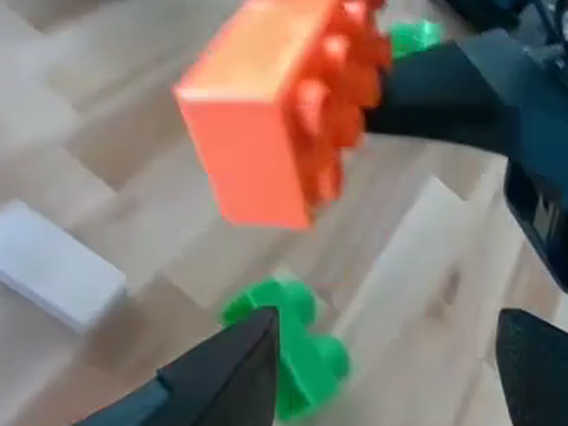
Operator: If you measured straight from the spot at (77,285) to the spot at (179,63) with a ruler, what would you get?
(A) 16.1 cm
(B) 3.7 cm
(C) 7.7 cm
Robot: A
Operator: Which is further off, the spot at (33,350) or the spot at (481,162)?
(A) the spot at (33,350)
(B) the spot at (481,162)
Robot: B
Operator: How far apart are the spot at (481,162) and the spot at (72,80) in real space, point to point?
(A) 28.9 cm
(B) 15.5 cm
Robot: A
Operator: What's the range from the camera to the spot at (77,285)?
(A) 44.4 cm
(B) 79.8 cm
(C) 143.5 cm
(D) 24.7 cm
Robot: D
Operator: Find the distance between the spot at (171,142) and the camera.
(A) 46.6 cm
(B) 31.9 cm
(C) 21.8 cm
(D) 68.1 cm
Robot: B
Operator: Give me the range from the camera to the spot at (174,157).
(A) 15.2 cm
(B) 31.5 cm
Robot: B
